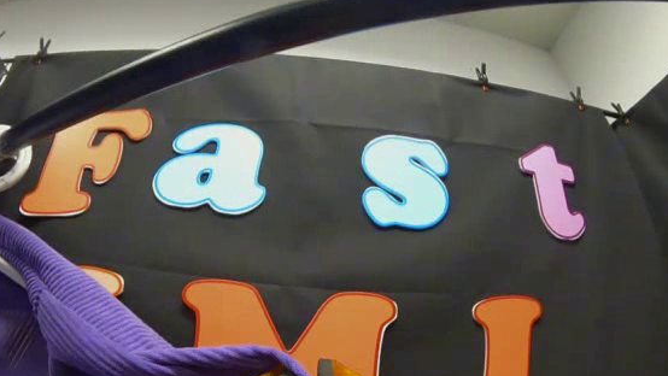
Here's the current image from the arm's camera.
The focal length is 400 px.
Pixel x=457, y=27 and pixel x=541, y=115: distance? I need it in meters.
1.553 meters.
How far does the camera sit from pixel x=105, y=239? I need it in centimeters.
65.7 centimeters.
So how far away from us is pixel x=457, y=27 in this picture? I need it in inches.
89.7 inches.
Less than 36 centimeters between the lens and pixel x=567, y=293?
Nope.
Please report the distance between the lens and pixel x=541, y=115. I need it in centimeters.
106.3 centimeters.
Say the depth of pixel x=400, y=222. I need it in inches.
30.3 inches.
